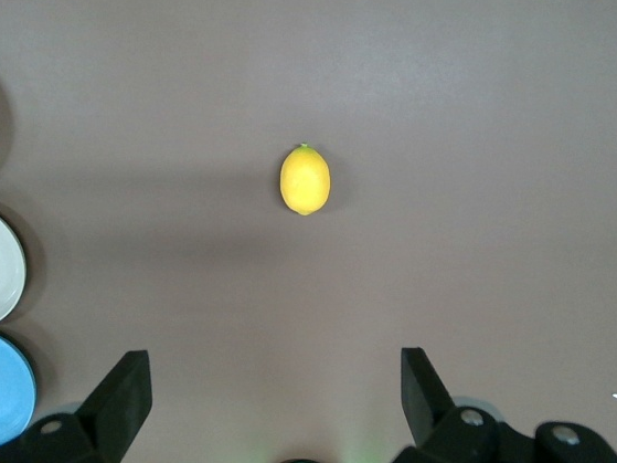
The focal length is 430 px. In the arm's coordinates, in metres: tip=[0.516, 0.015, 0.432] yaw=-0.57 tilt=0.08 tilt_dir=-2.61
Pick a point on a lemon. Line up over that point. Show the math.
Lemon: at (306, 181)
Going straight down, the gripper lands at: (304, 194)
Offset right in the picture ≈ 0.002 m
Offset up in the picture ≈ 0.015 m
Picture right, in the arm's axes = (cos(yaw), sin(yaw)) = (cos(-0.57), sin(-0.57)) = (0.842, -0.540)
Picture up, in the arm's axes = (-sin(yaw), cos(yaw)) = (0.540, 0.842)
Move = offset right × picture right + offset up × picture up = 0.002 × (0.842, -0.540) + 0.015 × (0.540, 0.842) = (0.010, 0.012) m
Goal = tip + move = (0.516, 0.015) + (0.010, 0.012) = (0.526, 0.027) m
Length of the move = √(0.010² + 0.012²) = 0.016 m
Already lined up (within 0.02 m)? 0.016 < 0.02, so yes
